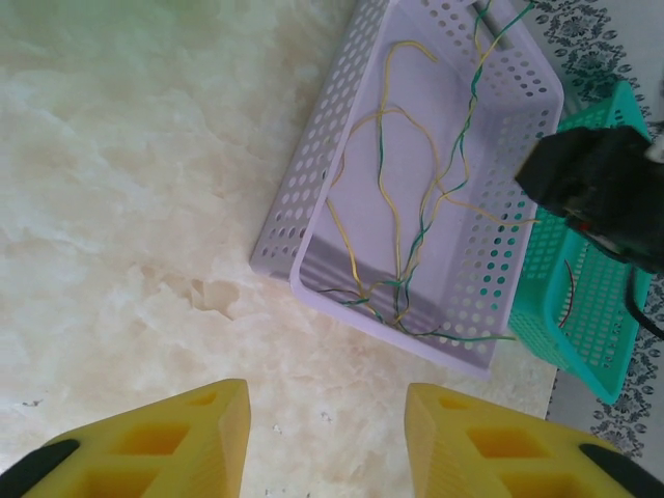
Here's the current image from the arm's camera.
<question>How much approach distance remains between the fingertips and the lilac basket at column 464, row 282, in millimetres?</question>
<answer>324 mm</answer>
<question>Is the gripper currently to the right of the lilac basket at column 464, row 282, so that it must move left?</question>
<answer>No</answer>
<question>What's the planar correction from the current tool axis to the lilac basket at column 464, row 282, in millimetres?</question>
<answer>151 mm right, 157 mm down</answer>
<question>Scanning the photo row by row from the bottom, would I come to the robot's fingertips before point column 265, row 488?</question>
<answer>No</answer>
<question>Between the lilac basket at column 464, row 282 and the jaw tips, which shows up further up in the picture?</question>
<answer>The lilac basket at column 464, row 282</answer>
